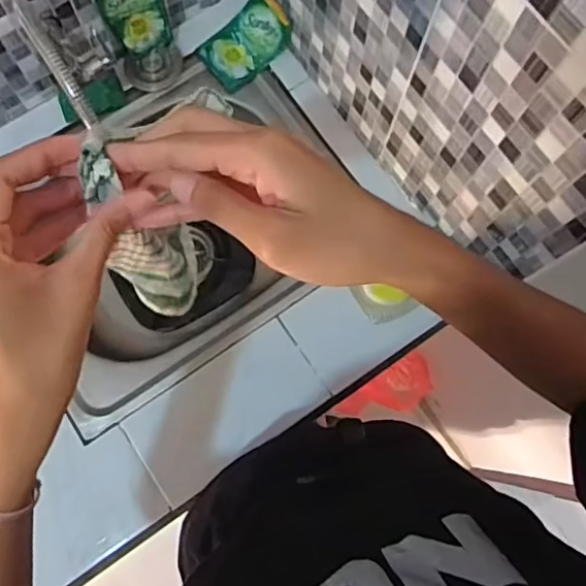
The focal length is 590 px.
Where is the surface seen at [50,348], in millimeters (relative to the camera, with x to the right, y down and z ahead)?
(-116, 26, 278)

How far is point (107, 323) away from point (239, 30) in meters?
0.484

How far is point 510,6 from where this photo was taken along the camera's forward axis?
1.532 ft

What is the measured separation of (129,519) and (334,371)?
31.9 centimetres

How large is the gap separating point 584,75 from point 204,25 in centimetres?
60.5

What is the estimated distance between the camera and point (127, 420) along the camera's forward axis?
0.757 metres

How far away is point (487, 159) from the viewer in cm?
61.3

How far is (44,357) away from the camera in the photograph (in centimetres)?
27.6

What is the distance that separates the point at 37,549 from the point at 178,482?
18.5 centimetres

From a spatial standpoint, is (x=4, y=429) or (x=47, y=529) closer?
(x=4, y=429)

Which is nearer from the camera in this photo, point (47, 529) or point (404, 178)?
point (47, 529)

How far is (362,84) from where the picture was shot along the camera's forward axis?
2.463 ft

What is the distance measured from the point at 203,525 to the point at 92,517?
0.225 meters

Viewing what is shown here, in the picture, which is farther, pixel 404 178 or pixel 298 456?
pixel 404 178

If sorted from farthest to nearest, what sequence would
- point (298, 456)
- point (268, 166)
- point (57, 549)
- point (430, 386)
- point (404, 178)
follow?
point (430, 386) > point (404, 178) > point (57, 549) > point (298, 456) > point (268, 166)

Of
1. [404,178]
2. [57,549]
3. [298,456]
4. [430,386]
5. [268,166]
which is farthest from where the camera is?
[430,386]

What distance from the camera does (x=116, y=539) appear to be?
0.729 metres

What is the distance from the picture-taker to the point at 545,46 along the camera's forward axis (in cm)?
46.0

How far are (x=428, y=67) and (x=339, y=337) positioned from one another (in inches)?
13.34

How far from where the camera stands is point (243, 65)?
2.869 feet

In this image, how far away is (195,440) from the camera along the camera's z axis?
759 millimetres

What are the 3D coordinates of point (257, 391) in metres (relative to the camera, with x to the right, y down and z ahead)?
(-0.047, 0.130, 0.775)

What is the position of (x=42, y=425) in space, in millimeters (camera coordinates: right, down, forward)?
(-126, 67, 291)
